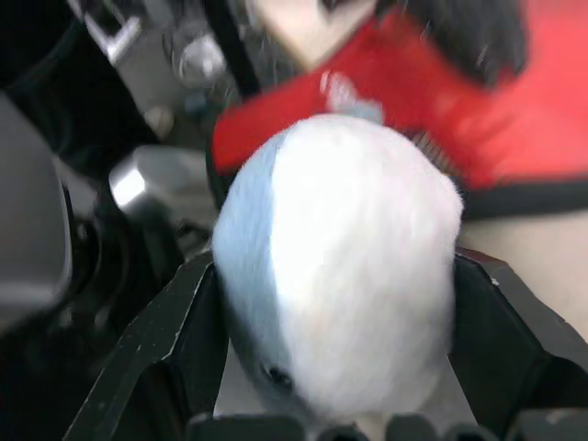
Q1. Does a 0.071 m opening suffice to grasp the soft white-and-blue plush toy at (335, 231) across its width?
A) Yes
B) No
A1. A

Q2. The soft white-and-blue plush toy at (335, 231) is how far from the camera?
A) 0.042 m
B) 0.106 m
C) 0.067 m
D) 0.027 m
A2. C

